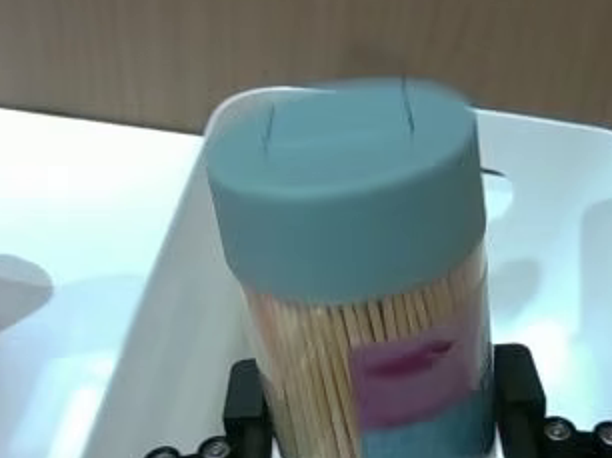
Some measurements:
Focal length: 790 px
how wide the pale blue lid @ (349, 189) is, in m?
0.04 meters.
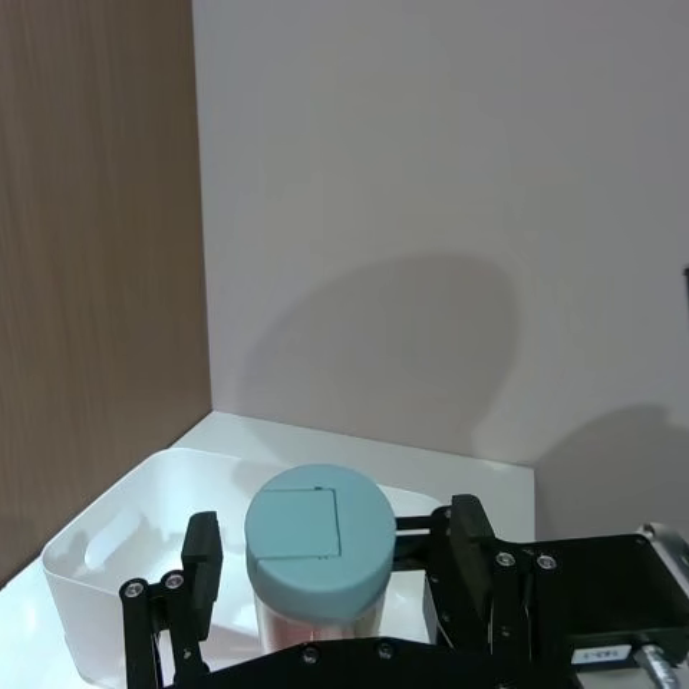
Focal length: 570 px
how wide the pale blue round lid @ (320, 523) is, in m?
0.05 meters.
